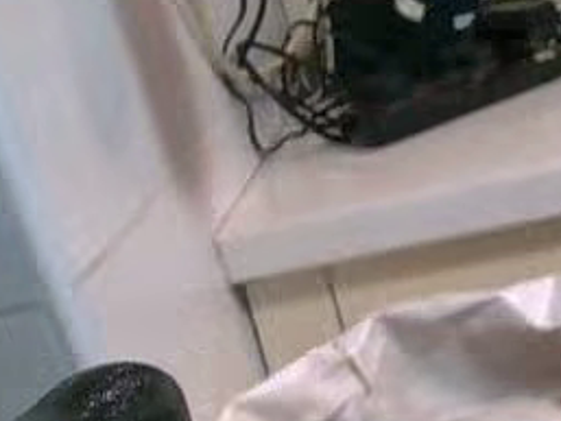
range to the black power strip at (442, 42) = 804 millimetres
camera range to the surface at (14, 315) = 357 millimetres
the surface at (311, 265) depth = 595 millimetres
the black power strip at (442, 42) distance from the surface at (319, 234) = 291 millimetres
